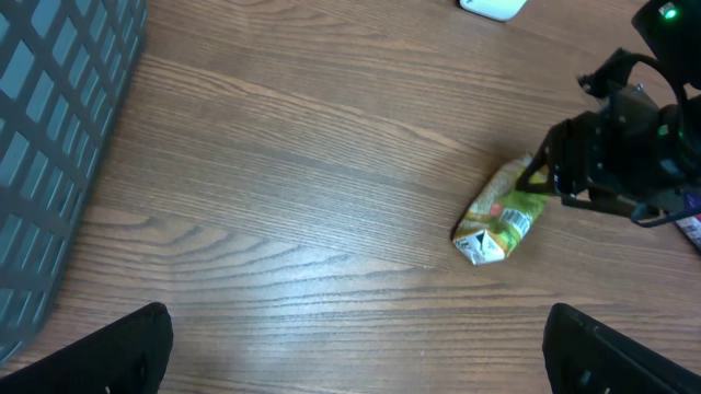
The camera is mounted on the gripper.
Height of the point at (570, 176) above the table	119 millimetres
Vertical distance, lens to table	339 millimetres
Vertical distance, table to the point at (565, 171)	118 millimetres
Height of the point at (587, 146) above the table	142 millimetres
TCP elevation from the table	241 millimetres
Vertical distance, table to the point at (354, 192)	0 millimetres
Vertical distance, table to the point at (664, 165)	176 millimetres
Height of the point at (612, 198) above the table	129 millimetres
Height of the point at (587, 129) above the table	142 millimetres
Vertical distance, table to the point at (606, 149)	142 millimetres
